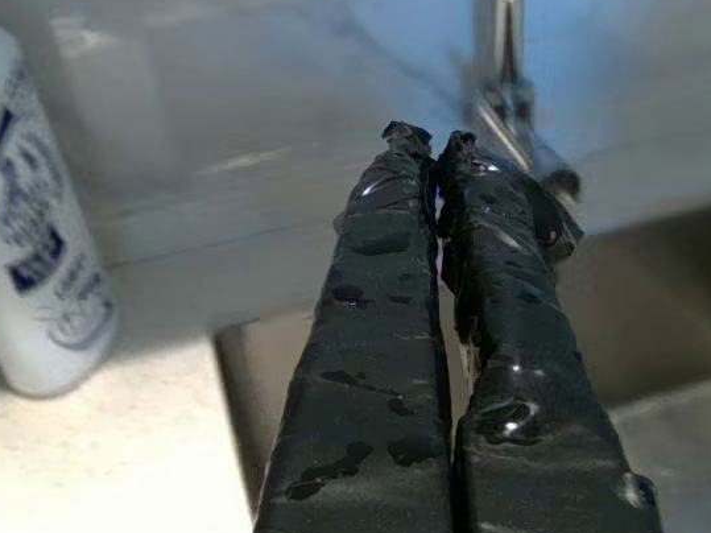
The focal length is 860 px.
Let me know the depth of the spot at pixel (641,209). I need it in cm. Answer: Roughly 67.3 centimetres.
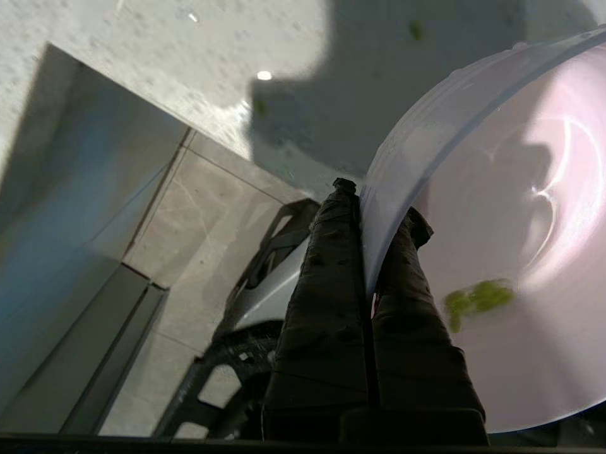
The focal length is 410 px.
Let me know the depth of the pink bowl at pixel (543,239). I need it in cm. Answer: Roughly 16.3 centimetres.
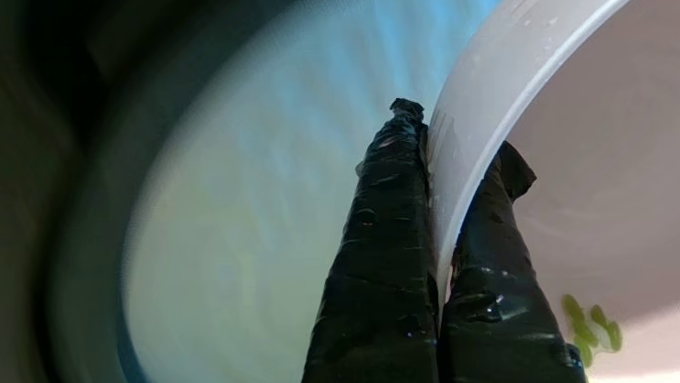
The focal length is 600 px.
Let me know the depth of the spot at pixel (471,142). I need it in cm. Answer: Roughly 9.9 centimetres.
